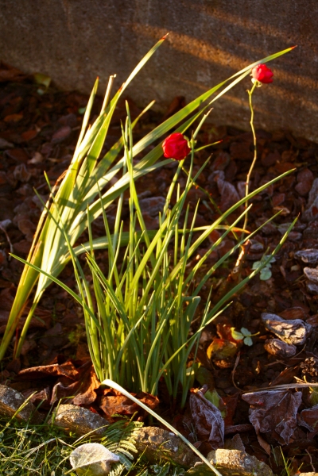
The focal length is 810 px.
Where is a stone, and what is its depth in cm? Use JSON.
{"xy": [163, 447], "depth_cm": 122.8}
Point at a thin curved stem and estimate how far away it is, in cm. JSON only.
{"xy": [255, 151], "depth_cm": 134.6}
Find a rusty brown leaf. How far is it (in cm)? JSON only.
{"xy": [274, 412], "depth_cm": 131.9}
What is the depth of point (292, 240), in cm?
160.7
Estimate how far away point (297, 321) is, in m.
1.427
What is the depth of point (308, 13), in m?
1.610
